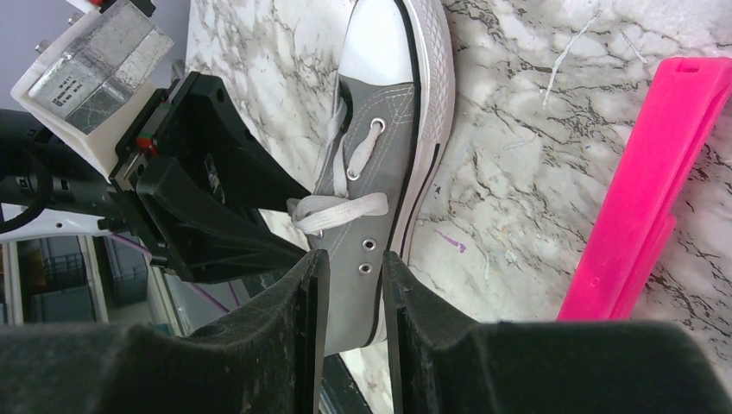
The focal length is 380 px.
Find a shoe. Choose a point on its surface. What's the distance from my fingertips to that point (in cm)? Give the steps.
Where the fingertips would meet: at (354, 257), depth ≈ 14.9 cm
Shoe: at (389, 124), depth ≈ 20.9 cm
Ahead = object depth − fingertip depth = 20.9 − 14.9 = 6.0 cm
Right of the fingertips ≈ 1.8 cm
Down from the fingertips ≈ -6.6 cm
Straight-line distance = √(ahead² + right² + down²) = √(6.0² + 1.8² + (-6.6)²) = 9.1 cm
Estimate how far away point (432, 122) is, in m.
0.21
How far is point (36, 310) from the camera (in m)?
1.89
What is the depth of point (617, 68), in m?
0.16
